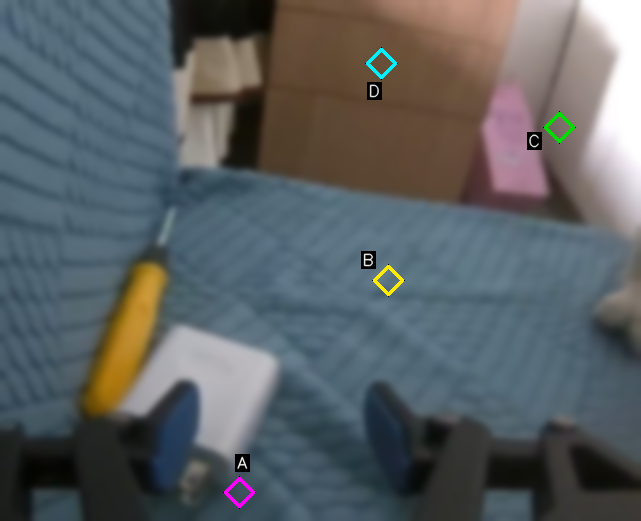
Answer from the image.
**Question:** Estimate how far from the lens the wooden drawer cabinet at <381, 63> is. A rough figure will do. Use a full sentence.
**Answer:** The estimated depth of the wooden drawer cabinet at <381, 63> from the camera is 85cm.

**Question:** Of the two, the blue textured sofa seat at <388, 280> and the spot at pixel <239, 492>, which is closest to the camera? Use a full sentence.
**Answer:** When the blue textured sofa seat at <388, 280> and the spot at pixel <239, 492> are compared by distance to the camera, the closer is the spot at pixel <239, 492>.

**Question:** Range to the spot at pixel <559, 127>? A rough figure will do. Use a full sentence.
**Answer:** From where the picture was taken, the spot at pixel <559, 127> is about 126cm away.

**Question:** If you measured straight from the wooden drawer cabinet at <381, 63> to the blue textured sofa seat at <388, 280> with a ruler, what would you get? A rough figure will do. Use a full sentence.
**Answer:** The vector from the wooden drawer cabinet at <381, 63> to the blue textured sofa seat at <388, 280> has a length of 66cm.

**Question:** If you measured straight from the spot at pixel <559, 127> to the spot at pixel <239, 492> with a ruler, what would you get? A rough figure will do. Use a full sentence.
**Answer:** distance from the spot at pixel <559, 127> to the spot at pixel <239, 492> is roughly 135cm

